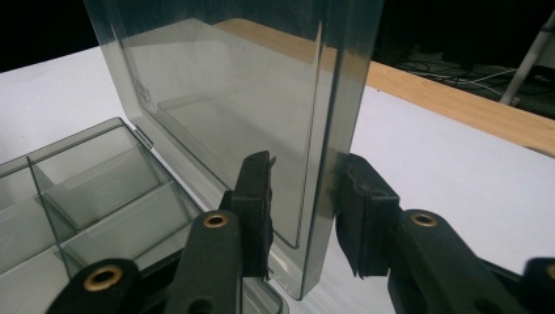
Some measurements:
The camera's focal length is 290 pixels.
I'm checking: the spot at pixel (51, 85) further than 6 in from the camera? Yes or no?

yes

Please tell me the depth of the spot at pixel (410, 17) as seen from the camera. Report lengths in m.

Its depth is about 1.537 m.

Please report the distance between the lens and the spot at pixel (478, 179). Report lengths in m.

Around 0.216 m.

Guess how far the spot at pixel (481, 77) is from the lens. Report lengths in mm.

I'd estimate 1666 mm.

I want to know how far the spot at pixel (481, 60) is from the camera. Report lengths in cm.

It's 163.3 cm away.

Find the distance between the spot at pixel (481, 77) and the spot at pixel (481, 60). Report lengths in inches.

Straight line: 3.9 in.

